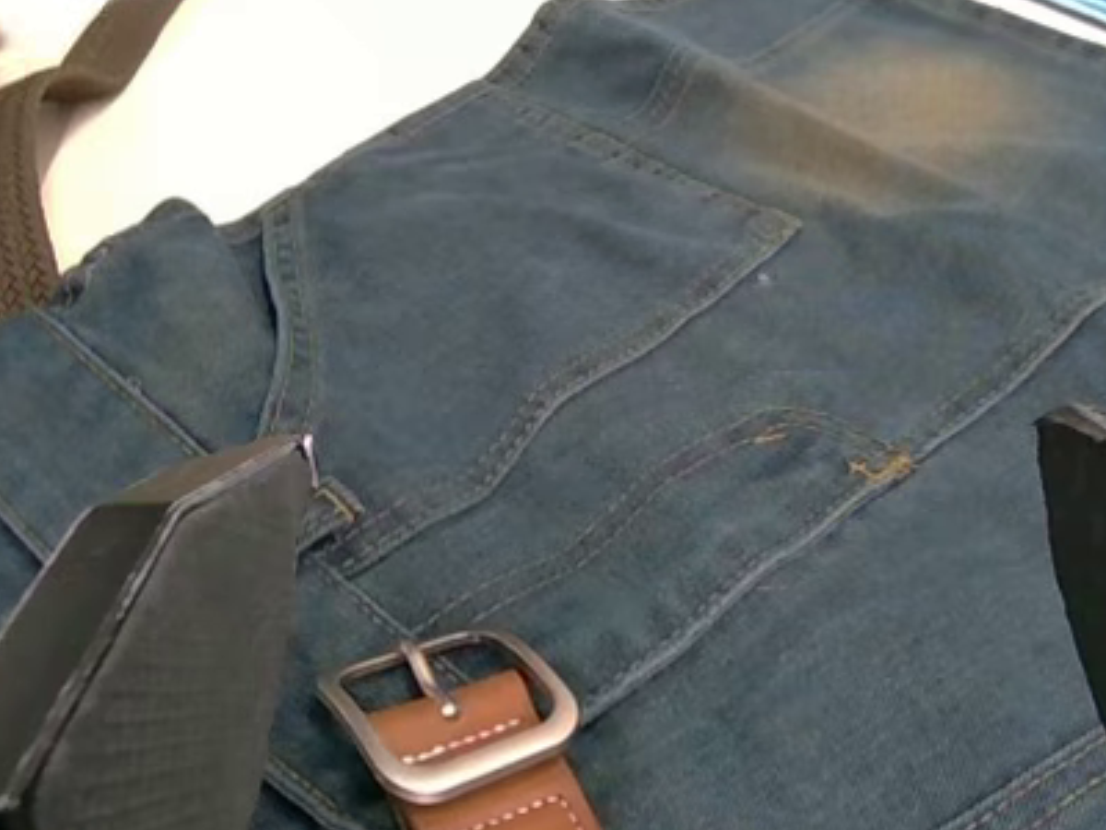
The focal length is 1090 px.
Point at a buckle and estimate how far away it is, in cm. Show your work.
Position in the image: (443, 781)
Endpoints: (360, 748), (552, 669)
Size in pixels = √((552 − 360)² + (748 − 669)²) = 208 px
Physical size ≈ 4.0 cm
Depth = focal length × physical size ÷ size in pixels = 1090 × 4.0 ÷ 208 = 21.0 cm
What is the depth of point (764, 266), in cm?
34.8
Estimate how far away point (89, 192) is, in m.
0.38
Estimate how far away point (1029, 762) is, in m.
0.22
